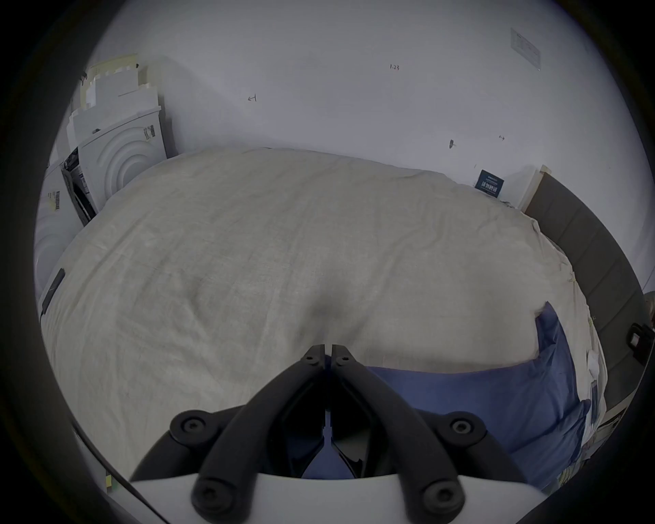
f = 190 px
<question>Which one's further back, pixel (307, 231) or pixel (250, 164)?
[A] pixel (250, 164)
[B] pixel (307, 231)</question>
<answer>A</answer>
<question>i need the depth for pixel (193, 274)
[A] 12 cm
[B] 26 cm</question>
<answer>B</answer>
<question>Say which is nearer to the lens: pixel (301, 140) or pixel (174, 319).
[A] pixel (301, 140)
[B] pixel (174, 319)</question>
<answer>B</answer>
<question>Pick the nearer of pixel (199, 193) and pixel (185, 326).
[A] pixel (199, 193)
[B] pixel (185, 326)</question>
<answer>B</answer>
